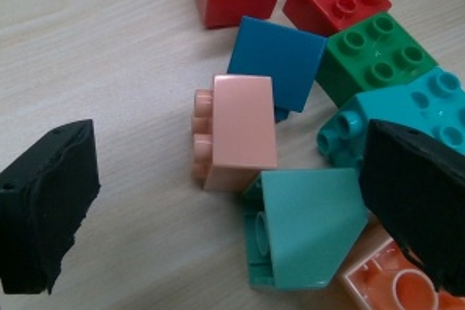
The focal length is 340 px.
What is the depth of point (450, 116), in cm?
12.4
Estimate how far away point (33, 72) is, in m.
0.142
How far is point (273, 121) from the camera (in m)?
0.105
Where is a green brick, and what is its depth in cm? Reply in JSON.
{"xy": [374, 58], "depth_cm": 13.3}
